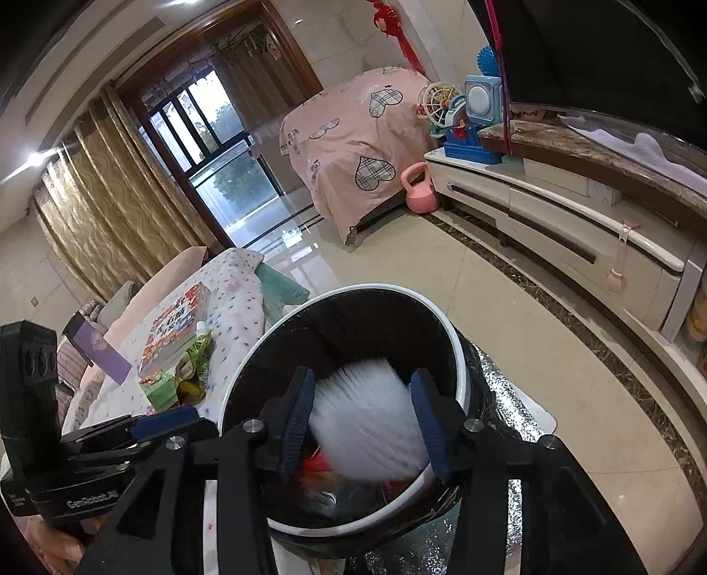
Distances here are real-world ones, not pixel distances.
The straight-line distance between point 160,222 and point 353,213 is 1756 millimetres.
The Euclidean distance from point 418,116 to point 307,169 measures 793 millimetres.
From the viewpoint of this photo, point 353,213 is 1335 millimetres away.
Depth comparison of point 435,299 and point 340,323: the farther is point 435,299.
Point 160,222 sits 1796 millimetres from the camera.
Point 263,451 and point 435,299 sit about 903 millimetres from each other.
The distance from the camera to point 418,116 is 1053 millimetres.
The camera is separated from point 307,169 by 1554 millimetres.
